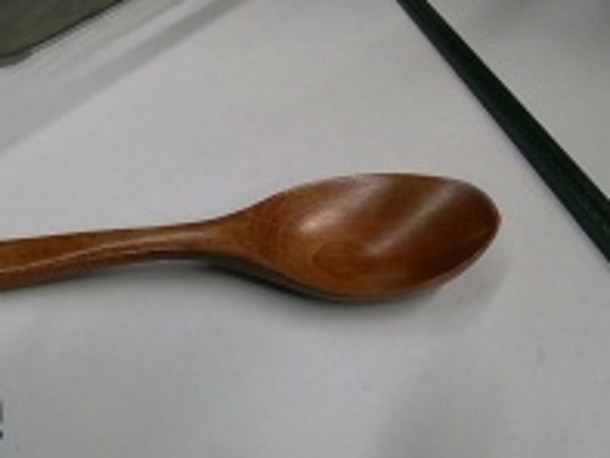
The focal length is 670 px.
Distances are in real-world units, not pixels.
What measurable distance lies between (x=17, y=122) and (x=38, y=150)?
1.5 centimetres

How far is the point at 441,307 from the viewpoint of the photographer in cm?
18.1

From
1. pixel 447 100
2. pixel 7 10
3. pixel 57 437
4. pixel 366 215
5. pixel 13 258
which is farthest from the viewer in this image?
pixel 447 100

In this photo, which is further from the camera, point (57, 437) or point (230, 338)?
point (230, 338)

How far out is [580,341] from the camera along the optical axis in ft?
0.596

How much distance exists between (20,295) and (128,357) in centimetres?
3.2

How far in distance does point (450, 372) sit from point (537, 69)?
0.157 m

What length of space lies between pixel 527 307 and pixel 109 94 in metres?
0.144

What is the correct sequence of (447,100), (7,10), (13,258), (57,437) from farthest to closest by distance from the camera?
(447,100) → (7,10) → (13,258) → (57,437)

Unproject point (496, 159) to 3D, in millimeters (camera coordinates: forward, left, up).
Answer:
(231, -64, 23)

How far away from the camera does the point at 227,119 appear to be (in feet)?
0.723

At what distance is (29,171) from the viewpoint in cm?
18.8

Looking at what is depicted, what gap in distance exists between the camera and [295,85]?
240 millimetres

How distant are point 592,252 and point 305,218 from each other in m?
0.091

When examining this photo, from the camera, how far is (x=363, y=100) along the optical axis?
241mm

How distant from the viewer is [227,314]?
16.7cm

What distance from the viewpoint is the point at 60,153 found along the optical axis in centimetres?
19.5

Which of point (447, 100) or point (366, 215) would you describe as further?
point (447, 100)

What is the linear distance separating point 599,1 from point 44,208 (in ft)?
0.906

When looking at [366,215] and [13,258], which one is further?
[366,215]

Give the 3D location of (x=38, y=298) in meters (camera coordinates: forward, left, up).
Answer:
(0.160, 0.065, -0.017)

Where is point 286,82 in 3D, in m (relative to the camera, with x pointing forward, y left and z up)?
(0.241, 0.007, 0.052)

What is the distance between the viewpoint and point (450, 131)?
0.237 m
